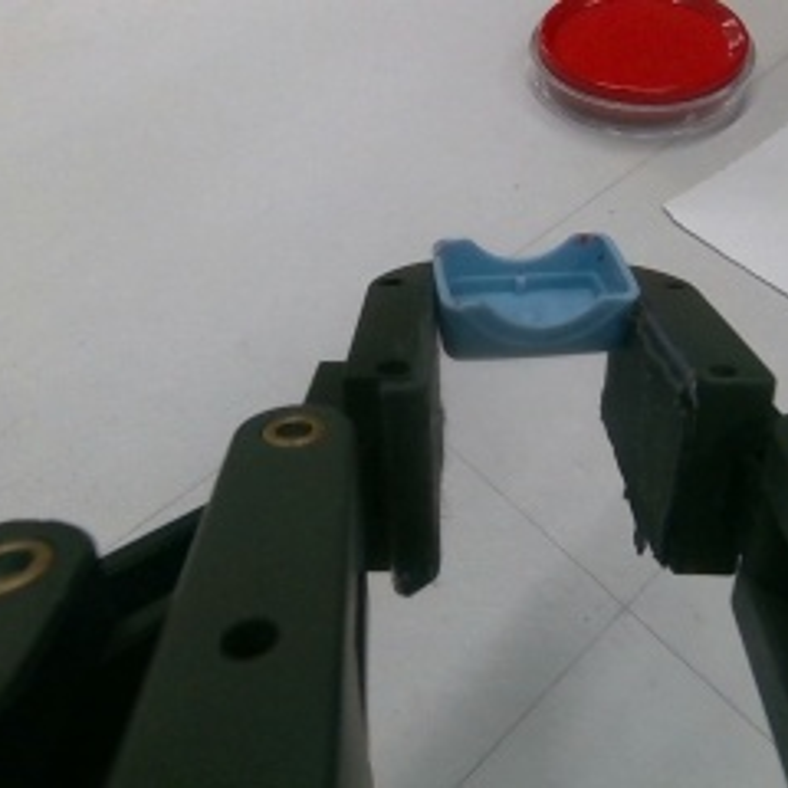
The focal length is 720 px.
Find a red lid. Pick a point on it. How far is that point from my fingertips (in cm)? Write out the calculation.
Where the fingertips would meet: at (507, 363), depth ≈ 10.8 cm
Red lid: at (632, 50), depth ≈ 25.5 cm
Ahead = object depth - fingertip depth = 25.5 - 10.8 = 14.7 cm
Right of the fingertips ≈ 5.1 cm
Down from the fingertips ≈ -11.9 cm
Straight-line distance = sqrt(ahead^2 + right^2 + down^2) = sqrt(14.7^2 + 5.1^2 + (-11.9)^2) = 19.6 cm
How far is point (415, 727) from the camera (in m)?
0.14
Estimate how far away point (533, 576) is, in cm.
15.8
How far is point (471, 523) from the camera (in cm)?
16.6
